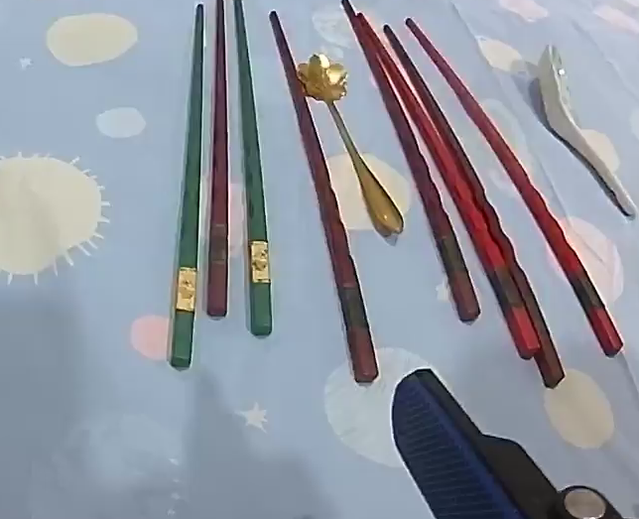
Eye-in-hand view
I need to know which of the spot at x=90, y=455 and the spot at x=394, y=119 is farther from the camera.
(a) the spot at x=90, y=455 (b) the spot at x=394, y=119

(b)

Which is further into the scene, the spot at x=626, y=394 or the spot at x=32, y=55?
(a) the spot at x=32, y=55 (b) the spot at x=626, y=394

(a)

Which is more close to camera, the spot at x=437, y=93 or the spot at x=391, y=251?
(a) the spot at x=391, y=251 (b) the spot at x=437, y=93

(a)

